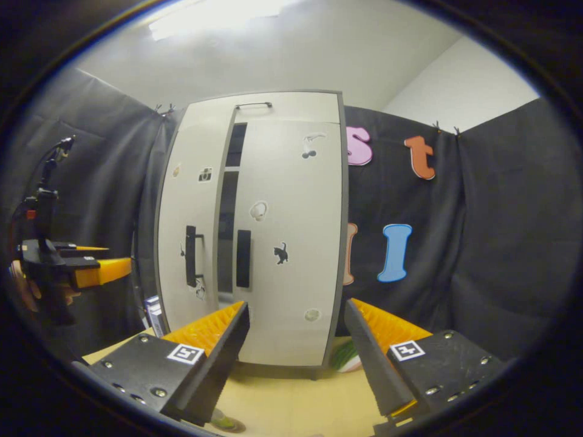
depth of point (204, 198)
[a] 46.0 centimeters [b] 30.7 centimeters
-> a
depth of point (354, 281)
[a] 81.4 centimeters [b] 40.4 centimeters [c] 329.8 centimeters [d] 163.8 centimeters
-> a
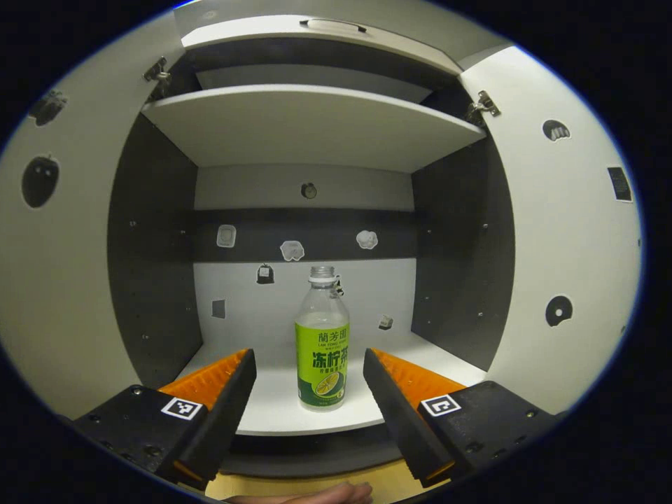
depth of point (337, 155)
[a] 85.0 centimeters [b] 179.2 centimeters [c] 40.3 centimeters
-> c
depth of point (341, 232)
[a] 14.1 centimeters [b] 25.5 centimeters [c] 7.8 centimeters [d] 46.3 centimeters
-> d
